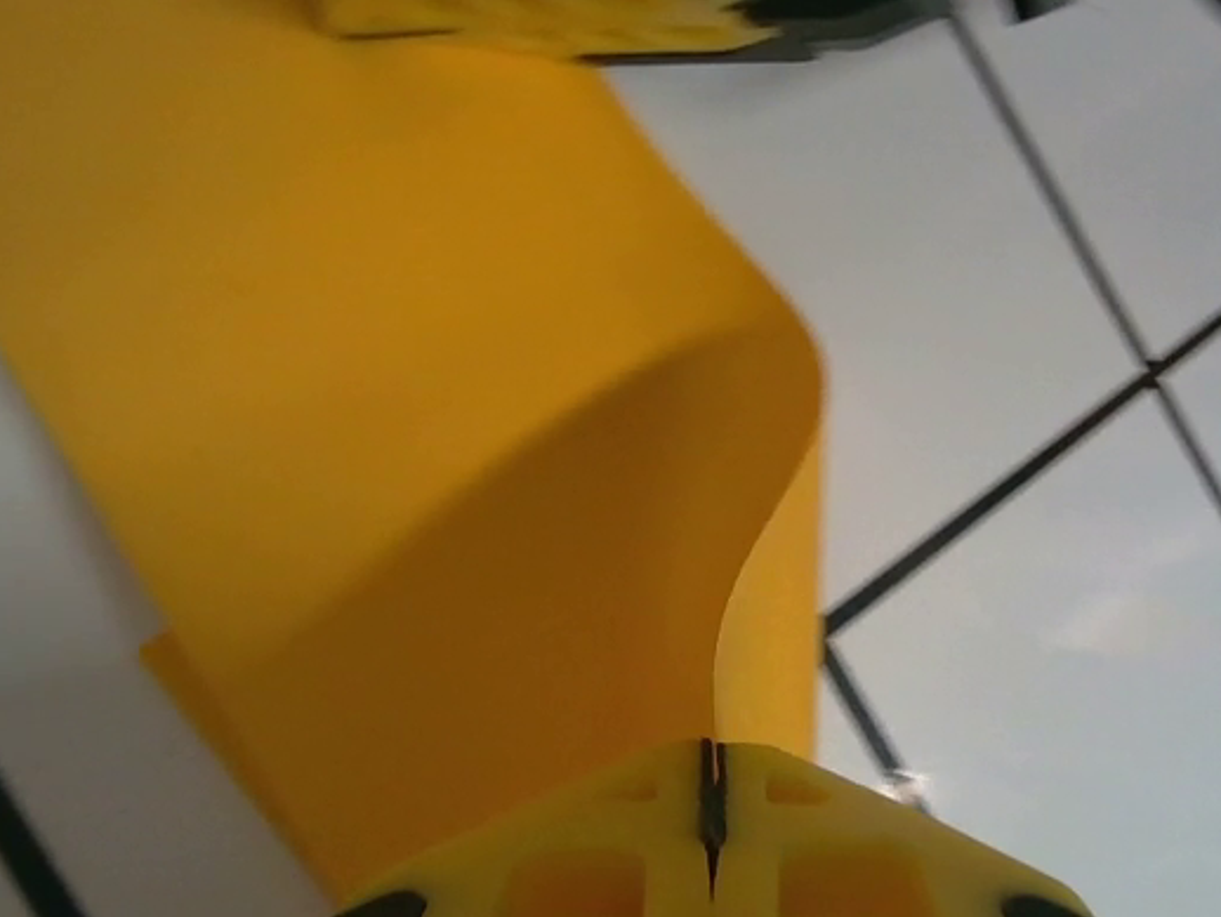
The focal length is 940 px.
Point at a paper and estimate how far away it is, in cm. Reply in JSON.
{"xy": [423, 423], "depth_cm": 13.0}
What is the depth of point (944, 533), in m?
0.16
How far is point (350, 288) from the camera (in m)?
0.13
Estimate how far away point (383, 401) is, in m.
0.13
